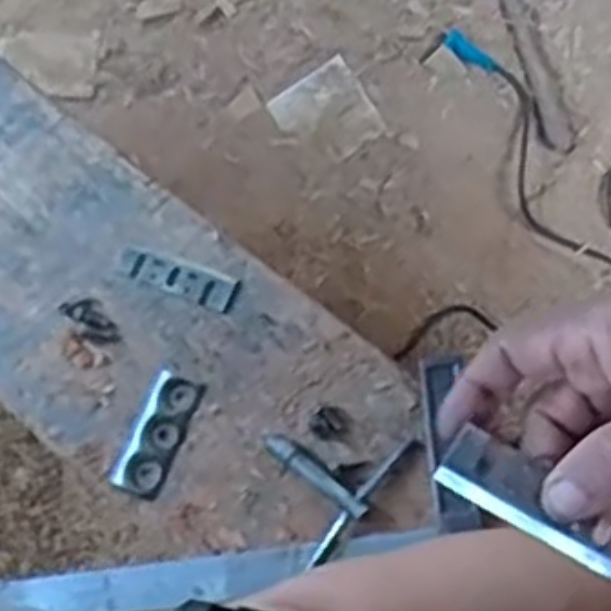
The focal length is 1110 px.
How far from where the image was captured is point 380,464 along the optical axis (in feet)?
2.19

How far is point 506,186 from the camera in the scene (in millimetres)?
1388

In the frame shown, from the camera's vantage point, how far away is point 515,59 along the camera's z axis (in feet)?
4.69

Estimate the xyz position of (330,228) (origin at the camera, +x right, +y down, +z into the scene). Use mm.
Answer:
(33, -100, 1448)

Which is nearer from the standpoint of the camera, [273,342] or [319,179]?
[273,342]

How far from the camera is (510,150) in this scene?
1399mm

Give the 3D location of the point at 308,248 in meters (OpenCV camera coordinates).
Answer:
(0.005, -0.074, 1.454)

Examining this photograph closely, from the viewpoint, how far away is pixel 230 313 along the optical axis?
0.72m

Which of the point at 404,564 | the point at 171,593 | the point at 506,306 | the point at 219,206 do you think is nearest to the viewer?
the point at 404,564

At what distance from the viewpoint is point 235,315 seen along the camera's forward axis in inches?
28.48

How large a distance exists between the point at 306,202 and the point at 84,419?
791 millimetres

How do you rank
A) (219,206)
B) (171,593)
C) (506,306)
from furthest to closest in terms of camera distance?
(219,206) > (506,306) > (171,593)

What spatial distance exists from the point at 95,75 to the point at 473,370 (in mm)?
1209

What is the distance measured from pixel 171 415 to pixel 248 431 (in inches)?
1.97

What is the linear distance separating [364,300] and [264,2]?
1.469 ft

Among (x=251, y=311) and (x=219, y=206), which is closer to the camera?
(x=251, y=311)

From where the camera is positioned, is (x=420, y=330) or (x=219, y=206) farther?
(x=219, y=206)

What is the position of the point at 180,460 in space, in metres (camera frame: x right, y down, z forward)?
(-0.076, 0.096, 0.695)

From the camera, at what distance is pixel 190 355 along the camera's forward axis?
0.72m

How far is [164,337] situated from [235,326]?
0.05m

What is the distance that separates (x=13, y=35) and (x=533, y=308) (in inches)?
31.69

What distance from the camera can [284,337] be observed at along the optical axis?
71.3cm

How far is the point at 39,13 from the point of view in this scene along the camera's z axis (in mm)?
1582
